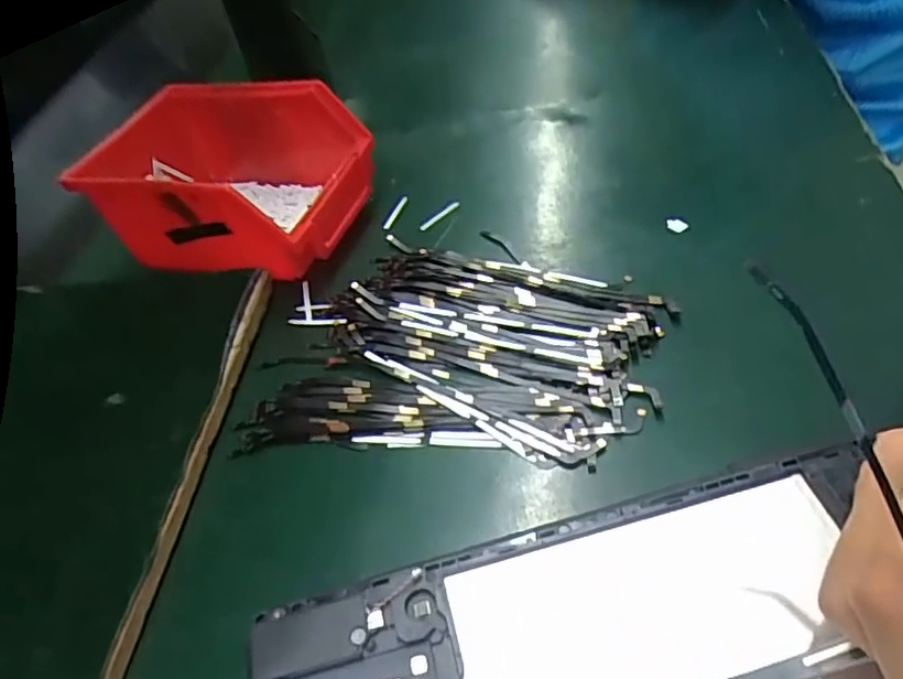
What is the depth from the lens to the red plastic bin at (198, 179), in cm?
39.0
